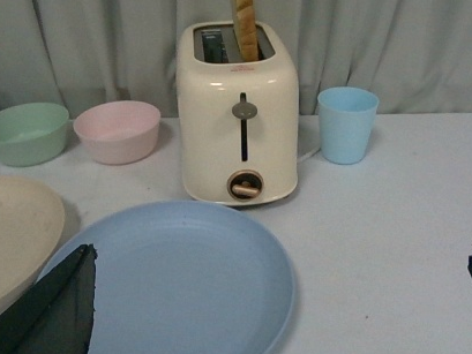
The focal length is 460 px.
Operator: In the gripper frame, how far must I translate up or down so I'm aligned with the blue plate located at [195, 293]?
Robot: 25.8 centimetres down
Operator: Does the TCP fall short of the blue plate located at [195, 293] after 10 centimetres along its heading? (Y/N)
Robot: Y
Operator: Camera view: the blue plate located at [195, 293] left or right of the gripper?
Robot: left
